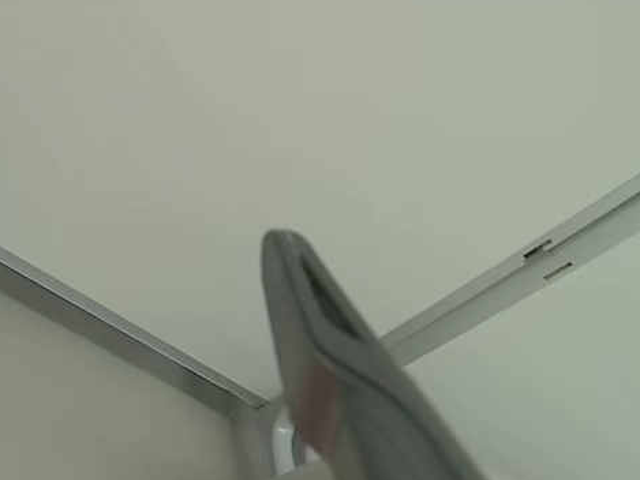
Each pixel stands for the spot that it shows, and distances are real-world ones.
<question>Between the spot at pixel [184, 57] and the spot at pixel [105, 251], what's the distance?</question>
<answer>Looks like 25 cm.</answer>
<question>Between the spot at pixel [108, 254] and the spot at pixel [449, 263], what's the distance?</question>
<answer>Looks like 41 cm.</answer>
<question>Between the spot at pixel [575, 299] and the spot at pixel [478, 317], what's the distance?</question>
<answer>Looks like 12 cm.</answer>
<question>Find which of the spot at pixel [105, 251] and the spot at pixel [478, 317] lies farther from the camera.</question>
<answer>I think the spot at pixel [478, 317].</answer>
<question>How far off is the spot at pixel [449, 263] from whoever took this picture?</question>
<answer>Approximately 88 cm.</answer>
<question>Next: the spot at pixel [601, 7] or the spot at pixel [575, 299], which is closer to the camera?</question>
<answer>The closer one is the spot at pixel [601, 7].</answer>
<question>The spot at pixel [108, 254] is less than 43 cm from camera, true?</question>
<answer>Nope</answer>
